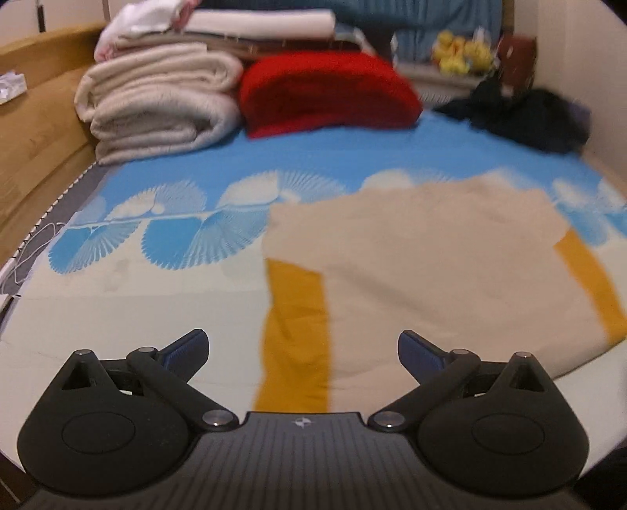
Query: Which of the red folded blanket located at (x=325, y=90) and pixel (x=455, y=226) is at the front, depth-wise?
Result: Pixel (x=455, y=226).
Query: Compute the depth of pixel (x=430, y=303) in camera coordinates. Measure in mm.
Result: 319 millimeters.
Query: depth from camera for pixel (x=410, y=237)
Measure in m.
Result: 0.389 meters.
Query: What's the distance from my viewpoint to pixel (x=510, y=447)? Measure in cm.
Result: 4.1 centimeters.
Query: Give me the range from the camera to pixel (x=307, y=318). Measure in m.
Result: 0.328 meters.
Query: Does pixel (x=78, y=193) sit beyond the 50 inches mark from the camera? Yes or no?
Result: No.
